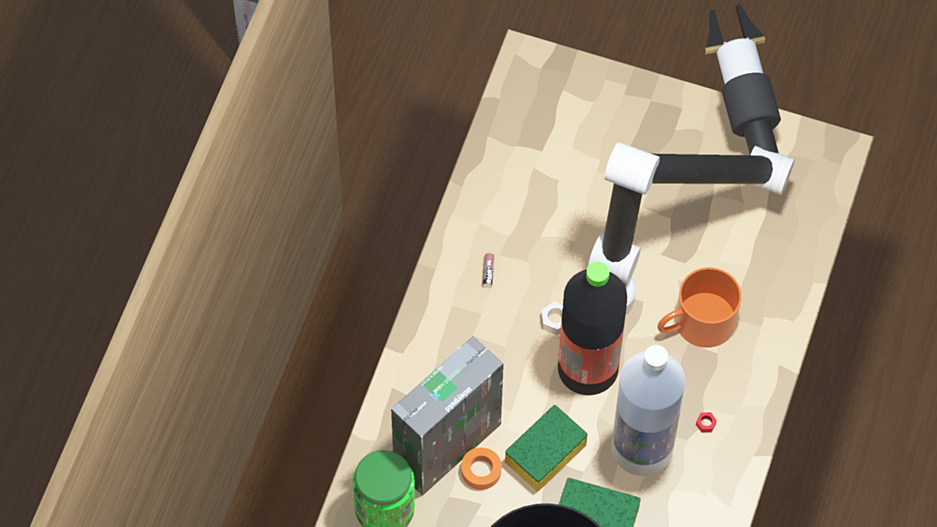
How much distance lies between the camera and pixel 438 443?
399.8 centimetres

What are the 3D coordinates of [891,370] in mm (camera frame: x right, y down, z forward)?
(745, 189, 5139)

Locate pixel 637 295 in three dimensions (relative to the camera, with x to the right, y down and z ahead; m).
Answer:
(0.246, 0.046, 4.253)

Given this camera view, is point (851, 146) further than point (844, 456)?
No

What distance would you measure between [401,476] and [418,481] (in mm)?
87

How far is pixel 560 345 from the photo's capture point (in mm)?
4115

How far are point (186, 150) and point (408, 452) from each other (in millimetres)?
1457

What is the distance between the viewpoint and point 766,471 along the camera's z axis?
4.131 metres

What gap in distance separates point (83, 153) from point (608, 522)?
5.400 ft

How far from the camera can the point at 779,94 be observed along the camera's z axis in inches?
212.10

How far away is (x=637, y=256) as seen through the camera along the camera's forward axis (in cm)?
413.0

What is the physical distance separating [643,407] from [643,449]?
5.39 inches

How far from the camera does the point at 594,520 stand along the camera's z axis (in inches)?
159.98

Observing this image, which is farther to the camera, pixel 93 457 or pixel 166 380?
pixel 166 380

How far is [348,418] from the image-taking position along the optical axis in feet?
16.704

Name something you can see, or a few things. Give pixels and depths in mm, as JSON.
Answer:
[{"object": "nut", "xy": [547, 313], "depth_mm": 4216}]

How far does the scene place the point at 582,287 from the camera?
3.951 metres
